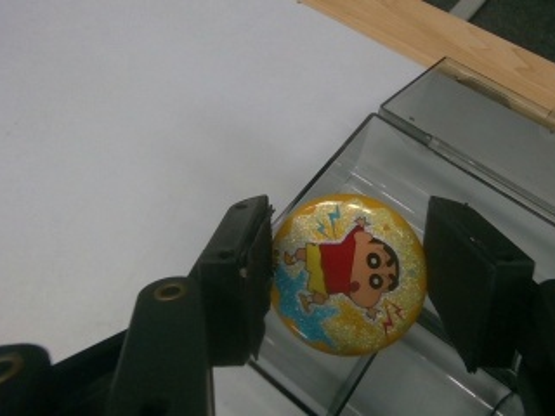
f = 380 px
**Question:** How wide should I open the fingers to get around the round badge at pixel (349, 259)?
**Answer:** 1.4in.

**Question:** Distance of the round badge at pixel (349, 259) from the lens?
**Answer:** 3.4in.

